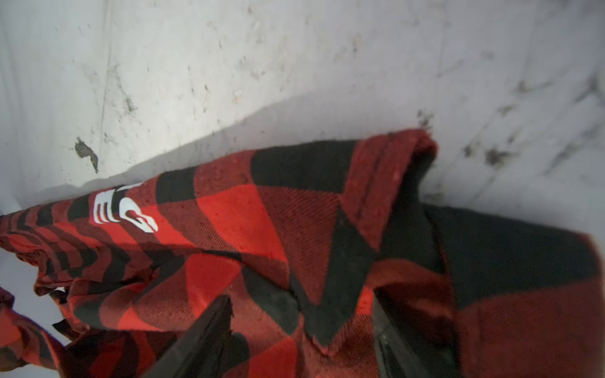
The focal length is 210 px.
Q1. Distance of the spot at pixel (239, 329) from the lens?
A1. Approximately 110 millimetres.

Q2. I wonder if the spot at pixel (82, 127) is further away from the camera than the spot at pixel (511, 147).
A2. yes

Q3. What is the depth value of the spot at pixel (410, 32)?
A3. The depth is 61 millimetres.

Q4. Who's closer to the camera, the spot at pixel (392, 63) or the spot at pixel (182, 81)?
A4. The spot at pixel (392, 63) is nearer the lens.

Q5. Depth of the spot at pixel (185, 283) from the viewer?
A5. Estimated at 127 millimetres.

